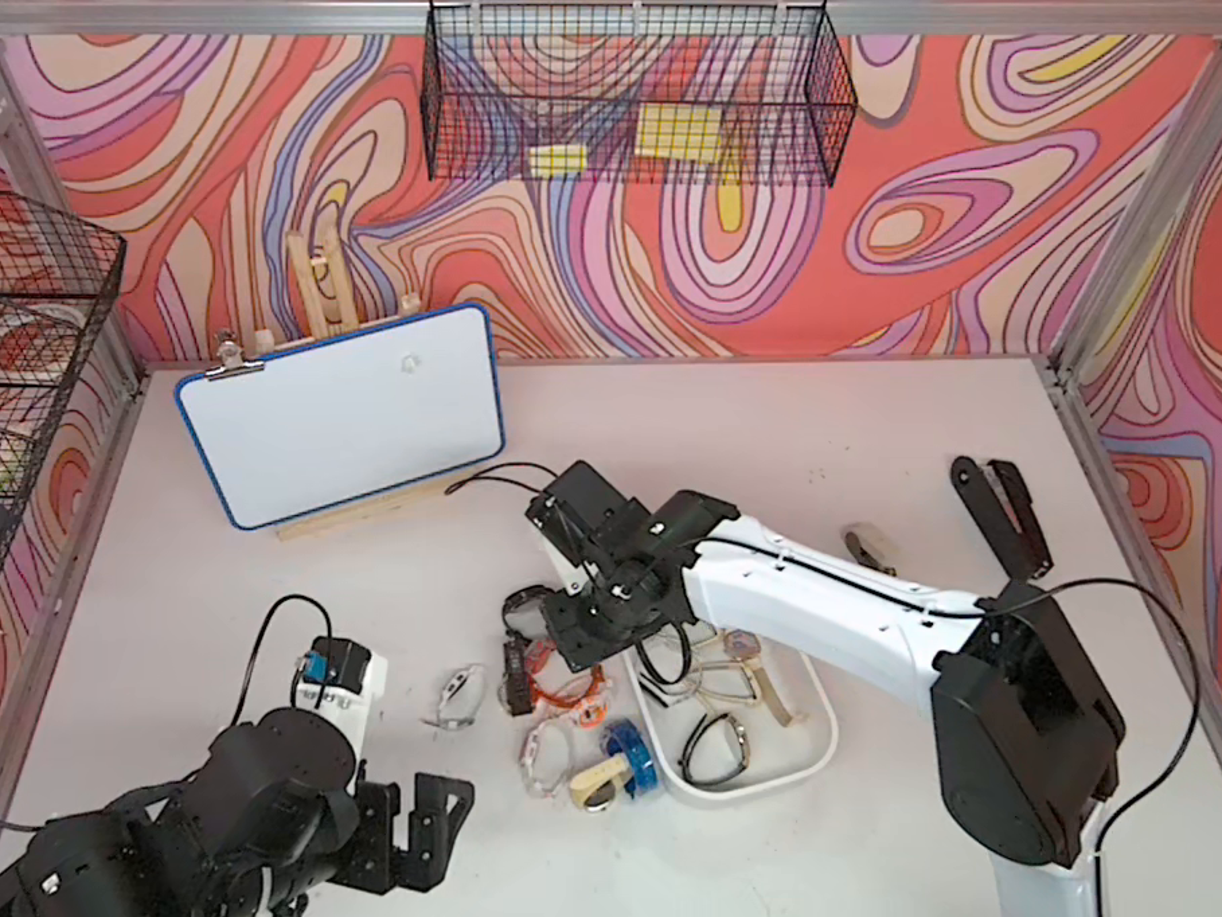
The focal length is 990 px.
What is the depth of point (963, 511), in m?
1.090
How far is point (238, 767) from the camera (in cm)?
48.3
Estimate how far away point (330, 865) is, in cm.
57.4
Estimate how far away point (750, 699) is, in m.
0.923
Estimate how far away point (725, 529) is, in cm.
64.7
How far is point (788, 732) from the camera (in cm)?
91.4
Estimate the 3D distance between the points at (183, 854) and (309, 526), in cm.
56.6
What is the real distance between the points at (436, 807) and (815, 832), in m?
0.419
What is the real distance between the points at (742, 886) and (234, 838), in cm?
50.9
